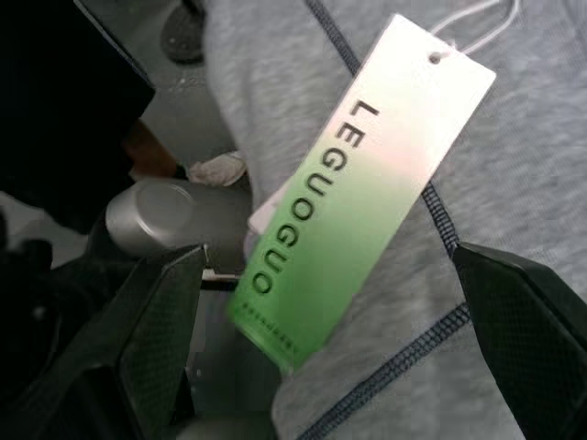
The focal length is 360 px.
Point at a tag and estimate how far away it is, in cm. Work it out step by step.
Location: (410, 101)
Edges: (253, 341), (445, 43)
Apparent size = sqrt((445 - 253)**2 + (341 - 43)**2) = 354 px
Actual size ~ 14.0 cm
Depth = focal length * actual size / apparent size = 360 * 14.0 / 354 = 14.2 cm
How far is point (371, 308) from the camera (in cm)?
13.5
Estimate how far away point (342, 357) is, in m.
0.136
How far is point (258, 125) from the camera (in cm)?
19.2
